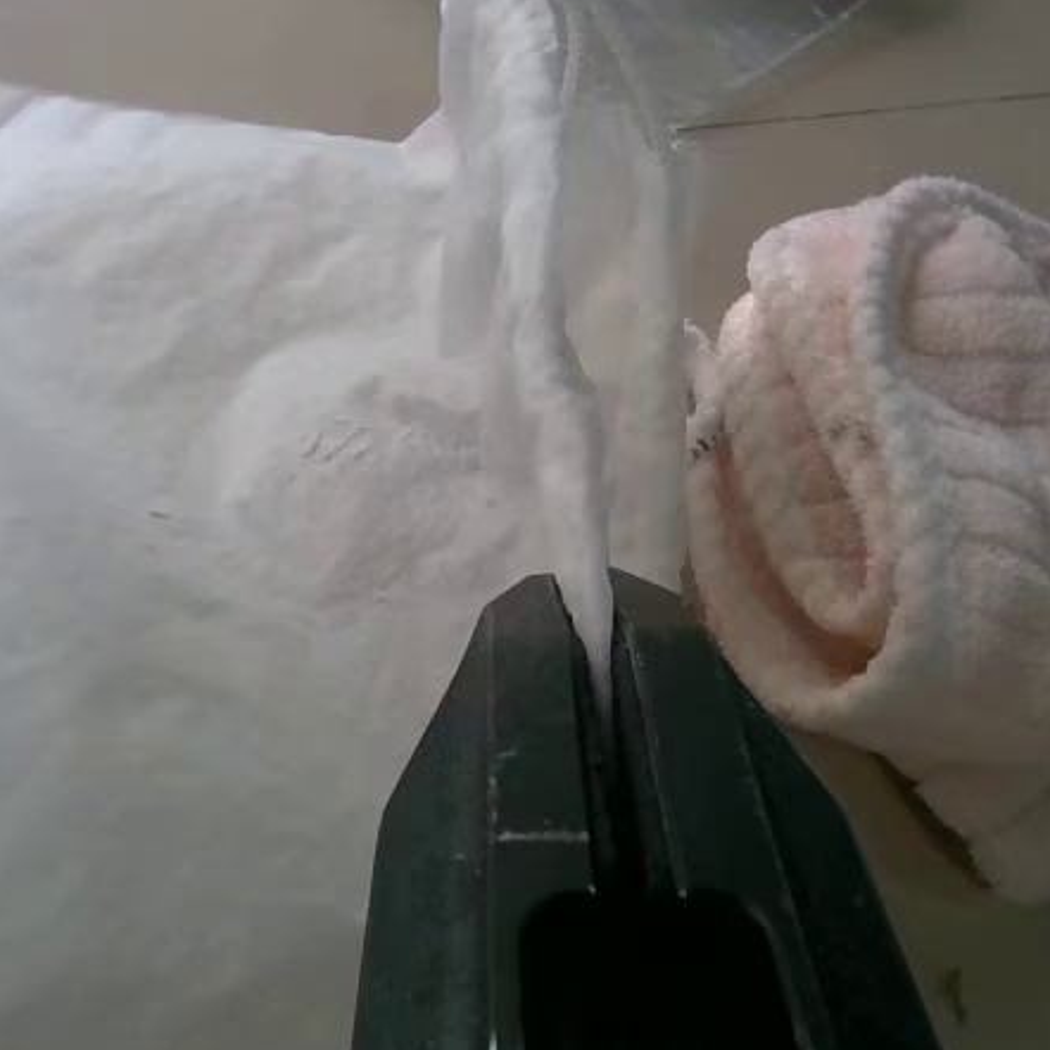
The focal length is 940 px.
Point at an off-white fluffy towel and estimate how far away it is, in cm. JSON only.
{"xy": [970, 438], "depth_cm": 14.6}
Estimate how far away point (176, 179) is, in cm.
20.7
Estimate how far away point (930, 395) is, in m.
0.15
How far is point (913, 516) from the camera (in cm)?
13.6
